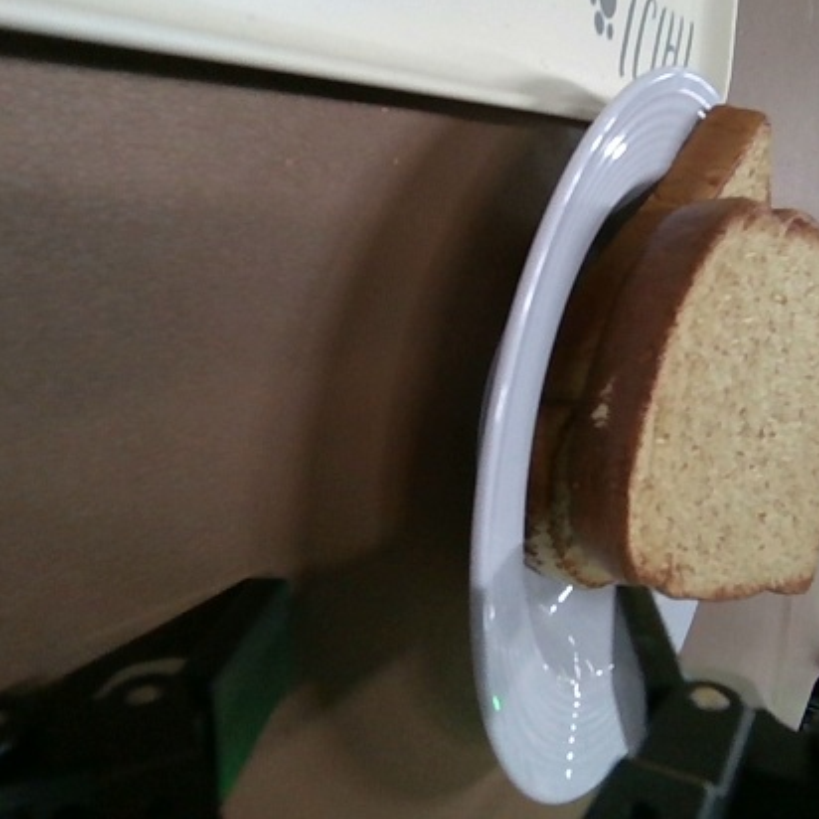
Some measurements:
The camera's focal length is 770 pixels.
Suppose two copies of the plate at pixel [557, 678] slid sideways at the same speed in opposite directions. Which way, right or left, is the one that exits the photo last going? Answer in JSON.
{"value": "left"}

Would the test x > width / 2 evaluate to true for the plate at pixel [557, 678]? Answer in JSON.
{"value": "yes"}

